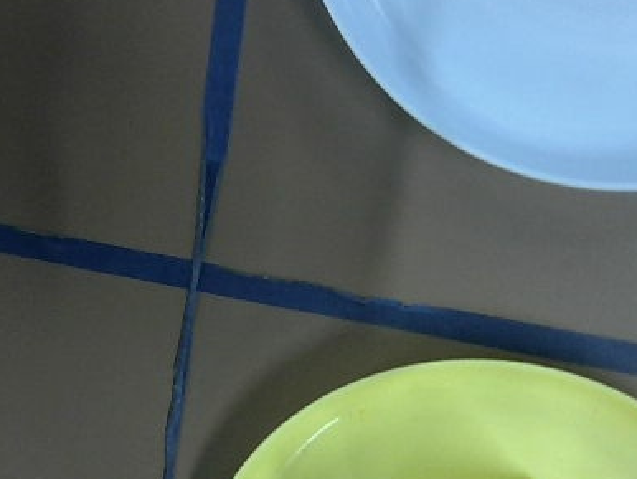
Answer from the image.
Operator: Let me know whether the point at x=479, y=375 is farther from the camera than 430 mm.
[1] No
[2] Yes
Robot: [1]
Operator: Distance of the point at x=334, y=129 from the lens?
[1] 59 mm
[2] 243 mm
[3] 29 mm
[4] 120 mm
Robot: [2]
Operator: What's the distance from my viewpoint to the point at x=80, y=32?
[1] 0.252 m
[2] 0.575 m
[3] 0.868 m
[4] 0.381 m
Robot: [1]
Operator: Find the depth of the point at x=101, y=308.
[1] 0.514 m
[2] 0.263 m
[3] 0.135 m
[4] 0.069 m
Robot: [2]
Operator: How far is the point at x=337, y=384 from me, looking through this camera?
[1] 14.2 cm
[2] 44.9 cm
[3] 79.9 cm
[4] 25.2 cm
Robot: [4]
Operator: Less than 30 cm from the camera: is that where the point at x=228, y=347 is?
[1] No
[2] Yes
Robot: [2]
